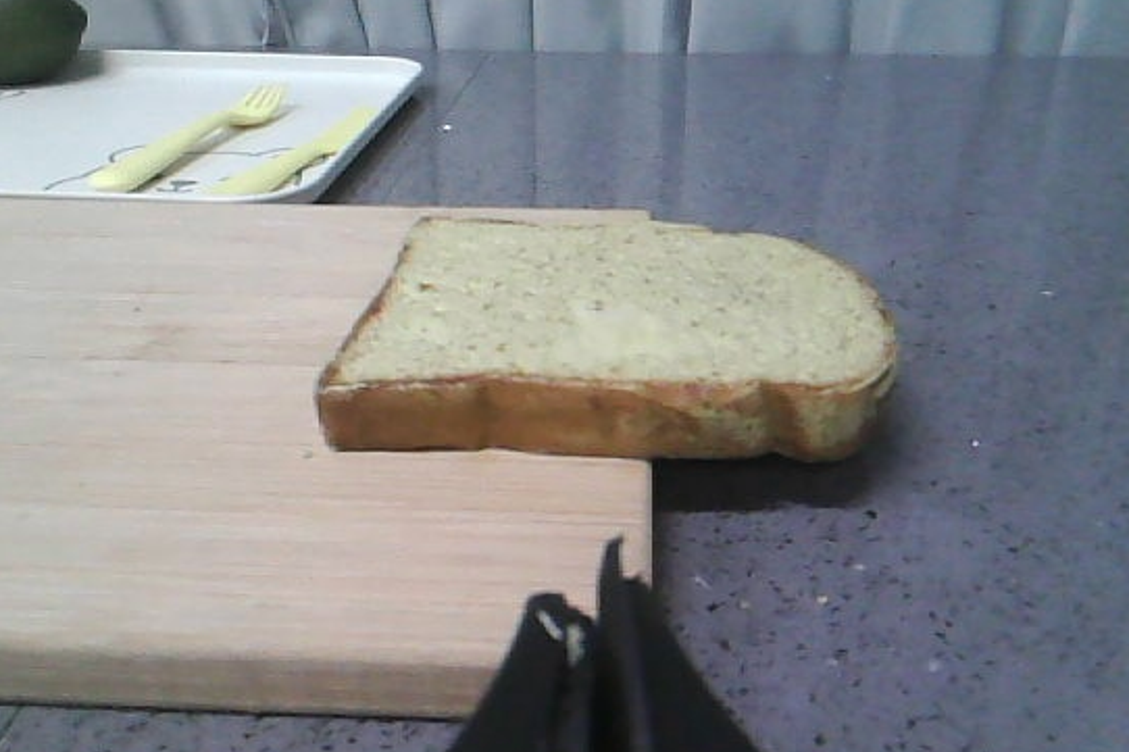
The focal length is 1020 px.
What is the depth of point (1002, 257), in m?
0.398
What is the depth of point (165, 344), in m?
0.300
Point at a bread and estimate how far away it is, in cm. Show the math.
Position in the image: (609, 338)
Endpoints: (355, 328), (898, 346)
Size in pixels = √((898 − 355)² + (346 − 328)²) = 543 px
Real size ≈ 14.1 cm
Depth = focal length × real size / size in pixels = 1020 × 14.1 / 543 = 26.5 cm
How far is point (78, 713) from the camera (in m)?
0.198
